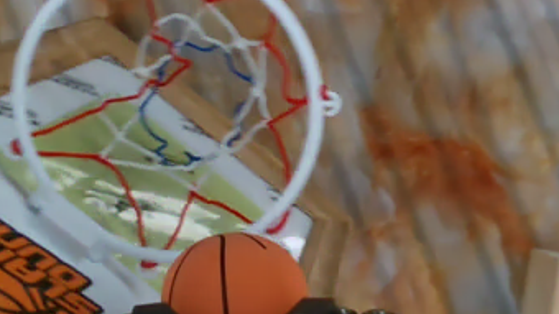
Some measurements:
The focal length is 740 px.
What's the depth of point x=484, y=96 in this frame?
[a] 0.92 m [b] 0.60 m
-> b
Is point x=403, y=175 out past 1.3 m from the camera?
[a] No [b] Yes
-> a
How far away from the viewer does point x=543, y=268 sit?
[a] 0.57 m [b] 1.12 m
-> a
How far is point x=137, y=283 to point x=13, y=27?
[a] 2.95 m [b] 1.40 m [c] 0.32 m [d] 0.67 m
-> c
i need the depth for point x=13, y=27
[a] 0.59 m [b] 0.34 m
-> a
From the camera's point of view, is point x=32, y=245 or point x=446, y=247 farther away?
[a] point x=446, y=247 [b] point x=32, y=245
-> a
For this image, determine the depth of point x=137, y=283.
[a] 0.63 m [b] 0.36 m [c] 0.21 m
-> b
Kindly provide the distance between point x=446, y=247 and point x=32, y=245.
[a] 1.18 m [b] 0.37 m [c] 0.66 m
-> b
